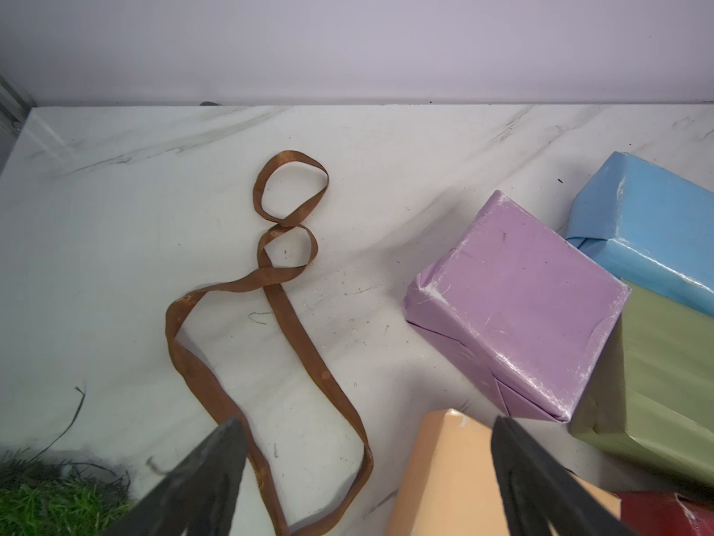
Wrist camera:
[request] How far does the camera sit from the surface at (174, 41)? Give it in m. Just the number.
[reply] 0.379
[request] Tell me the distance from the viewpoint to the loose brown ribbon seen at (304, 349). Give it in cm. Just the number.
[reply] 28.4
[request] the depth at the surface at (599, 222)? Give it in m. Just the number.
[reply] 0.291
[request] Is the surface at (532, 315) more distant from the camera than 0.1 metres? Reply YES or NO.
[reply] YES
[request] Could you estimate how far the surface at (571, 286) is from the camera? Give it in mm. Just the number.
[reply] 240
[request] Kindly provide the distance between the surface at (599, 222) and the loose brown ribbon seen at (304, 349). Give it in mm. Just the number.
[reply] 317
